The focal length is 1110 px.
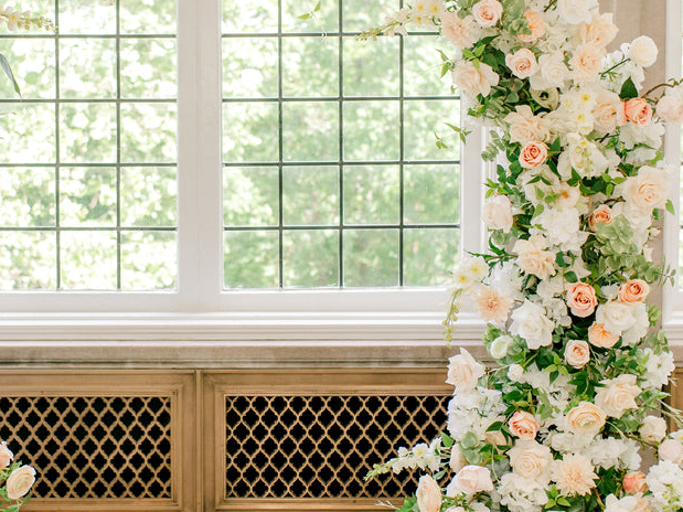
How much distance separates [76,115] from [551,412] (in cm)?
224

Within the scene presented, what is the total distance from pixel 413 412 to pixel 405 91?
128 centimetres

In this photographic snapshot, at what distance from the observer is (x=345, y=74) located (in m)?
4.48

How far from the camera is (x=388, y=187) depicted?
14.9 feet

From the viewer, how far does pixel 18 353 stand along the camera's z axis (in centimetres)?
409

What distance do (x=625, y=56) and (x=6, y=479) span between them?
2.30 meters

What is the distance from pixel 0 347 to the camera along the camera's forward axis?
410 cm

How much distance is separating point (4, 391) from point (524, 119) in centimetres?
218

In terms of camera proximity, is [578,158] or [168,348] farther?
[168,348]

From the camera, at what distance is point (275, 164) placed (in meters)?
4.48

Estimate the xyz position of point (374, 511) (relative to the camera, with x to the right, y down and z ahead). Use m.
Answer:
(0.12, 0.97, 4.30)

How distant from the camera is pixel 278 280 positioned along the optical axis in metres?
4.54

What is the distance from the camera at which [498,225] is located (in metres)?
3.31

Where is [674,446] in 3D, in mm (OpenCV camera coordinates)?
(953, 545, 3332)

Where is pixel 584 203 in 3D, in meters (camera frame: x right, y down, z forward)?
(0.68, -0.15, 3.23)

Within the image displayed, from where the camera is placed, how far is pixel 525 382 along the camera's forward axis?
3315 mm

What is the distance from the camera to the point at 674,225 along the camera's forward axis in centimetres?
462

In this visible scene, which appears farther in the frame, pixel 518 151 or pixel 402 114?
pixel 402 114

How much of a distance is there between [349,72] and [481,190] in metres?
0.72

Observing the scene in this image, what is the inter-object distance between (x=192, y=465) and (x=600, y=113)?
2.03 meters
